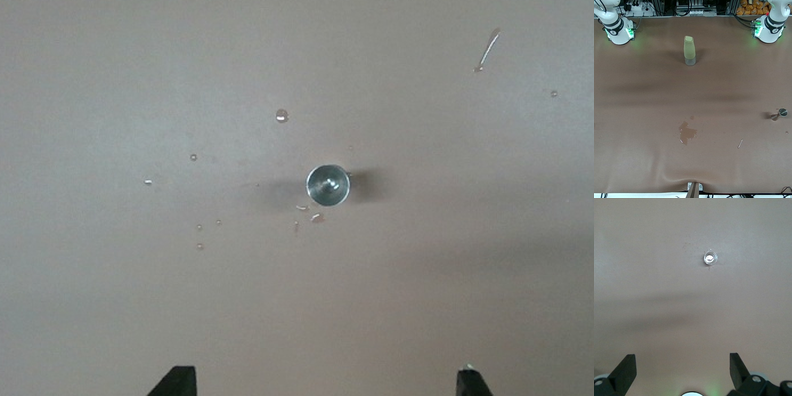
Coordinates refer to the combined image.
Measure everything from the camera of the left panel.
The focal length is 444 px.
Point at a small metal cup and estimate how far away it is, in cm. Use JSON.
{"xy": [327, 185], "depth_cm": 60.5}
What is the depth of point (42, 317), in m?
0.642
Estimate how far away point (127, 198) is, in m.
0.615
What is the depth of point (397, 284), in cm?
64.0
